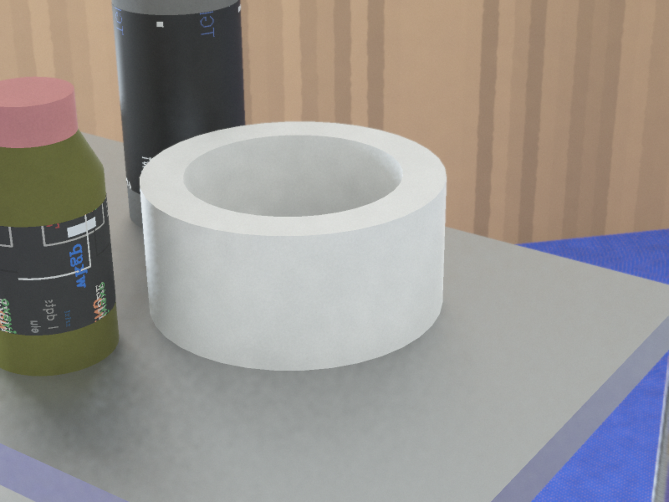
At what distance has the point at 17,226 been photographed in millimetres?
393

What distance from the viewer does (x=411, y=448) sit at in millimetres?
376

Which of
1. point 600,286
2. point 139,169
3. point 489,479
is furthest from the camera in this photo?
point 139,169

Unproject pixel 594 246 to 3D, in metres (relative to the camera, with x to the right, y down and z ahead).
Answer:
(0.831, -0.015, 4.107)

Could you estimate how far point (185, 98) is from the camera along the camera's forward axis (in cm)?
49.0

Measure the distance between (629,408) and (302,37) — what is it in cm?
138.7

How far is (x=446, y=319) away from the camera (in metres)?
0.448

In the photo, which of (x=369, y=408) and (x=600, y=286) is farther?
(x=600, y=286)

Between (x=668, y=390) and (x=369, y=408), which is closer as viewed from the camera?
(x=369, y=408)

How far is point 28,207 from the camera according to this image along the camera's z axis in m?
0.390

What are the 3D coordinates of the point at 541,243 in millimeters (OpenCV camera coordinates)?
(665, -23, 4128)

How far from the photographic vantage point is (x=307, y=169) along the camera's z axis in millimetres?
484

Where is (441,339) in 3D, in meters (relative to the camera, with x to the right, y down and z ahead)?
(0.036, 0.030, 0.435)

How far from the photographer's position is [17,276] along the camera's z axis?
0.400 meters

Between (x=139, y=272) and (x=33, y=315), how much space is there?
0.269ft

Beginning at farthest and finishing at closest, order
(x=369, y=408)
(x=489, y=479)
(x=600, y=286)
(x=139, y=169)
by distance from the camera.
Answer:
1. (x=139, y=169)
2. (x=600, y=286)
3. (x=369, y=408)
4. (x=489, y=479)

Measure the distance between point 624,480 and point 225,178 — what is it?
2640 millimetres

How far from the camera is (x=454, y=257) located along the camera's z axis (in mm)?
493

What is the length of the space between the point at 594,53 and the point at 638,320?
3.580m

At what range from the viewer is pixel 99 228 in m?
0.408

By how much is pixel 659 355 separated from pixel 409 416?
11.0 cm

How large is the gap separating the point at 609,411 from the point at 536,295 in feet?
0.195

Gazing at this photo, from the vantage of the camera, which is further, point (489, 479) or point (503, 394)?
point (503, 394)
